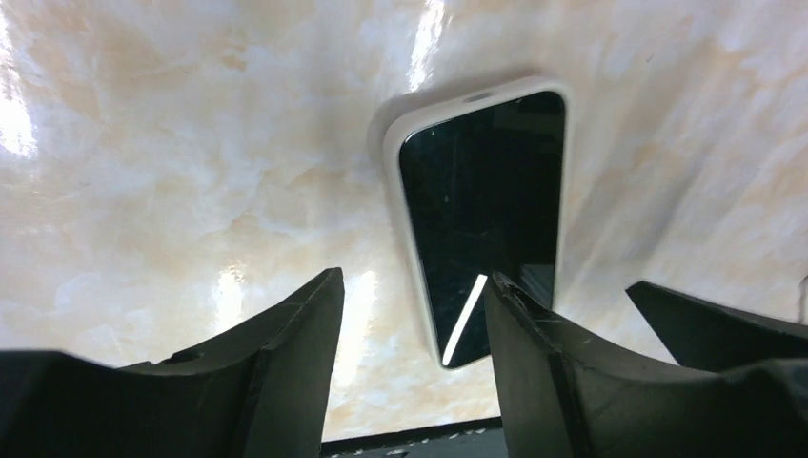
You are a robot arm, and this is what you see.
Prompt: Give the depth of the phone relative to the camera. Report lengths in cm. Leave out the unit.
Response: 15.4

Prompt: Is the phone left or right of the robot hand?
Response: right

